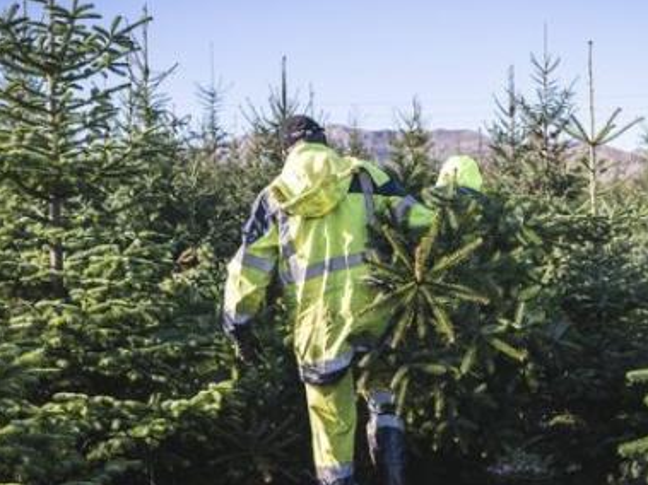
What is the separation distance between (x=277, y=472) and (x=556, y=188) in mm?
6749

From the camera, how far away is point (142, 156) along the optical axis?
6.46 m

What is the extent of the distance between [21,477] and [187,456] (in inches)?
85.1

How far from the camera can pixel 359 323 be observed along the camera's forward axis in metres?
5.10

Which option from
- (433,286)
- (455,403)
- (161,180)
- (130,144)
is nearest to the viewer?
(433,286)

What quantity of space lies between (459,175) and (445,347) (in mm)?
1768

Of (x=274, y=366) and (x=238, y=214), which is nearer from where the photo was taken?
(x=274, y=366)

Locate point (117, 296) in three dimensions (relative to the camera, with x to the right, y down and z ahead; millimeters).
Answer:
(-1459, 387, 6072)

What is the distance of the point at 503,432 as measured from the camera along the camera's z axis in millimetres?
5799

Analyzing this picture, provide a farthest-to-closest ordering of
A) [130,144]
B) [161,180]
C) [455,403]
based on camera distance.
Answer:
[161,180]
[130,144]
[455,403]

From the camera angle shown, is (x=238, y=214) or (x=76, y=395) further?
(x=238, y=214)

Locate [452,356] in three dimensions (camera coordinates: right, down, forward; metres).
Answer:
(0.82, 0.72, 5.22)

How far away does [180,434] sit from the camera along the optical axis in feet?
19.0

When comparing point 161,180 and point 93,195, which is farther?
point 161,180

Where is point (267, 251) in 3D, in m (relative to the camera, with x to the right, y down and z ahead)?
(-0.36, 0.06, 5.41)

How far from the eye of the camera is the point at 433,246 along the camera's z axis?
474 centimetres

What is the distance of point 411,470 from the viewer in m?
6.06

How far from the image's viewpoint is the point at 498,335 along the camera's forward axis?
5.23m

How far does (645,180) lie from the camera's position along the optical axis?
22.2 metres

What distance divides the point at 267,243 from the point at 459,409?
1.79m

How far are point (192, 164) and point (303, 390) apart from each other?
9.58m

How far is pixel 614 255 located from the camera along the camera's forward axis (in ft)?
26.2

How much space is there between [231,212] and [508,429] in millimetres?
8454
